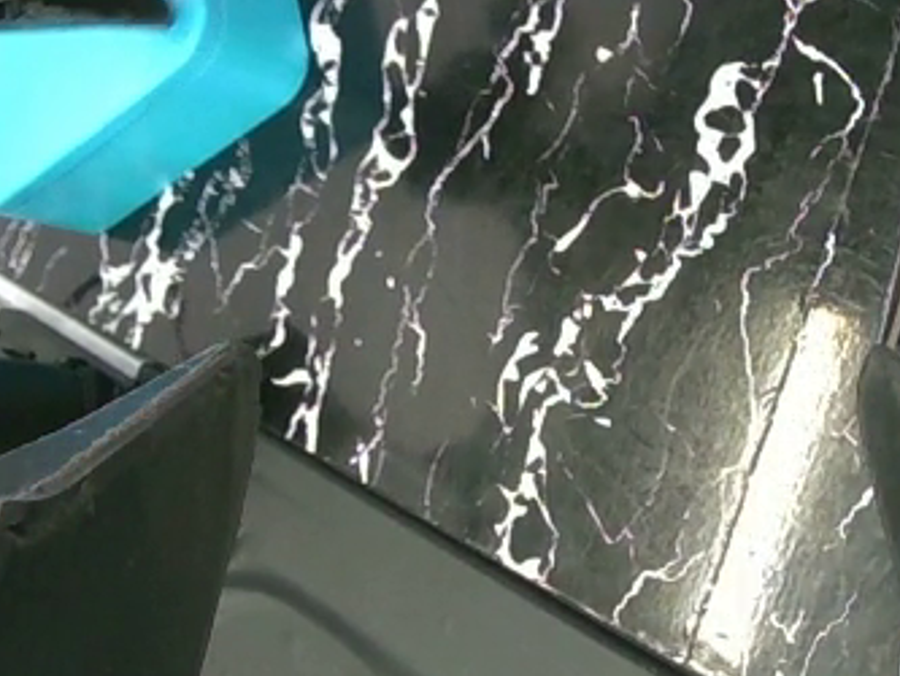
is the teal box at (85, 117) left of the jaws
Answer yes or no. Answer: yes
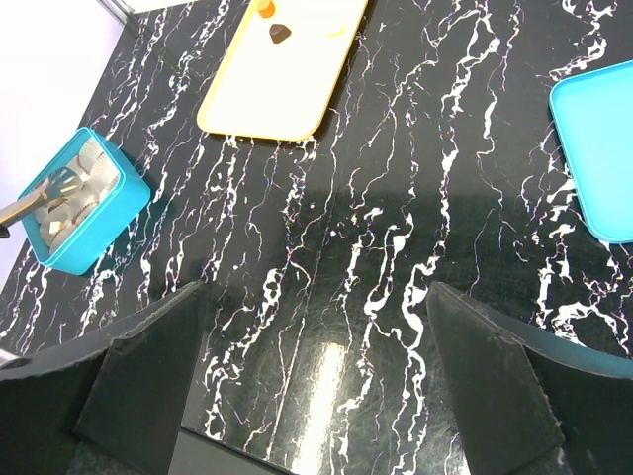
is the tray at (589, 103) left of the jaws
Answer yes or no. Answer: no
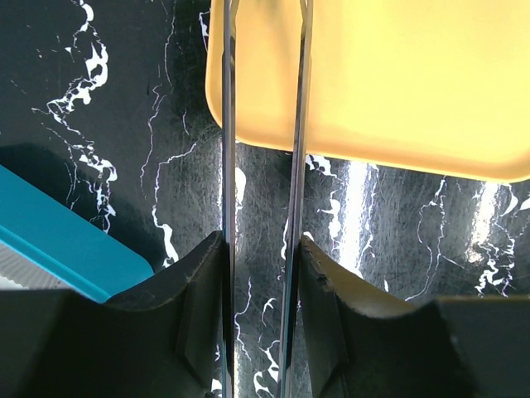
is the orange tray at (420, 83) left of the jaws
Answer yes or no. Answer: no
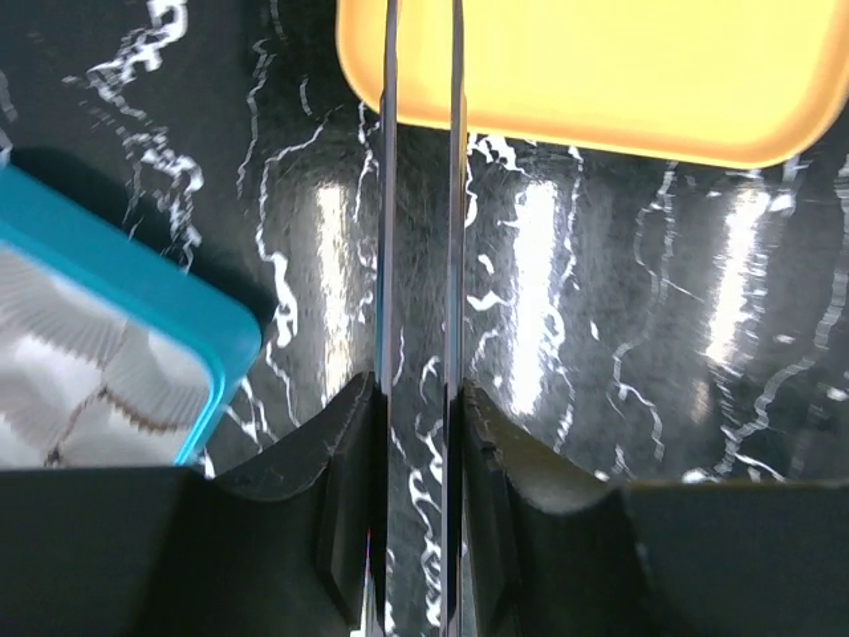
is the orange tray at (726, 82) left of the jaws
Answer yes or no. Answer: no
